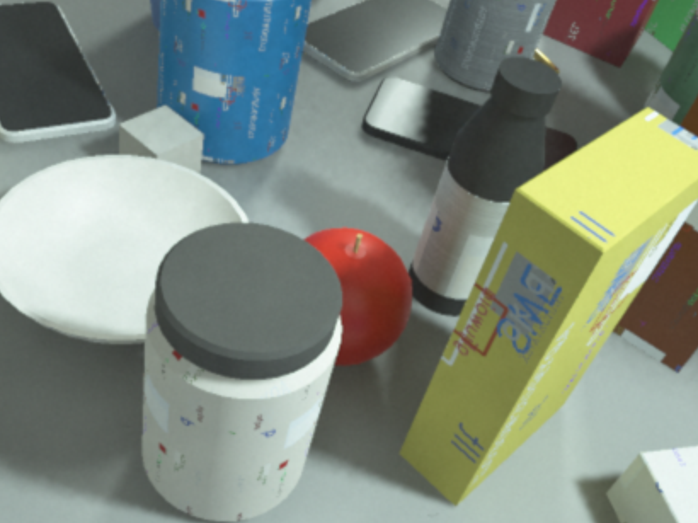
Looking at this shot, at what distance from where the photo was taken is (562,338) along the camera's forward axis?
31.1 cm

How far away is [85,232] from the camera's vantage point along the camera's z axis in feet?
1.491

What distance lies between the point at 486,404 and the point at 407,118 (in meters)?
0.295

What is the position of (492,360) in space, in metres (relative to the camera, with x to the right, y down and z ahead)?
(0.056, 0.039, 0.325)

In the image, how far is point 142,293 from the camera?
0.433 m

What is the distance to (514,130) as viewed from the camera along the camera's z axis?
0.391 m

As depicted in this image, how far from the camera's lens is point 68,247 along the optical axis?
1.462 ft

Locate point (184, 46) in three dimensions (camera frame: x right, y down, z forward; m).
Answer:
(-0.092, -0.120, 0.469)

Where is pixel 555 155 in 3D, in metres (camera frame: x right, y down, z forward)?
(0.146, -0.074, 0.589)

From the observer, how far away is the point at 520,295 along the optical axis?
0.301 meters

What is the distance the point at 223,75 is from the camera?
47.3cm

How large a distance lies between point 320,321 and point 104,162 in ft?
0.727

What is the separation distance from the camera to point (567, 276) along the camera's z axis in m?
0.282

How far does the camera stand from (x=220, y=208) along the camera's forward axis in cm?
45.8
